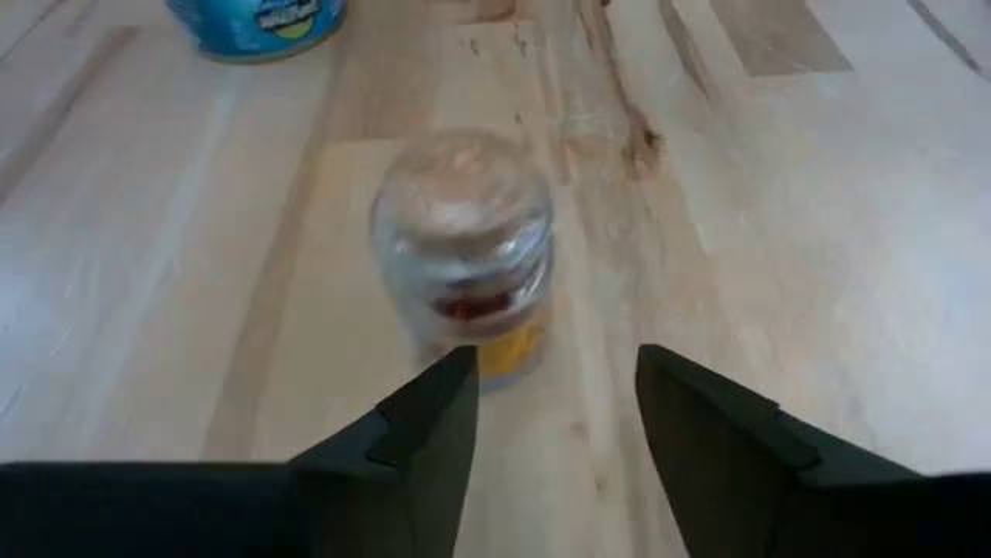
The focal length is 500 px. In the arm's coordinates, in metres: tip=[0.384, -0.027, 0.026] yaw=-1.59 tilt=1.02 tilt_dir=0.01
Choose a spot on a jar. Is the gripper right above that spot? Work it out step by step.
Jar: pixel (466, 250)
Where the gripper would land: (544, 419)
Gap right in the image ~ -0.014 m
Gap up in the image ~ 0.009 m
Image right, in the arm's axes = (cos(yaw), sin(yaw)) = (cos(-1.59), sin(-1.59)) = (-0.019, -1.000)
Image up, in the arm's axes = (-sin(yaw), cos(yaw)) = (1.000, -0.019)
Move = gap right * image right + gap up * image up = -0.014 * (-0.019, -1.000) + 0.009 * (1.000, -0.019) = (0.009, 0.014) m
Goal = tip + move = (0.384, -0.027) + (0.009, 0.014) = (0.393, -0.013) m
Length of the move = sqrt(0.009**2 + 0.014**2) = 0.017 m
Lined up (within 0.02 m)? 0.017 < 0.02, so yes
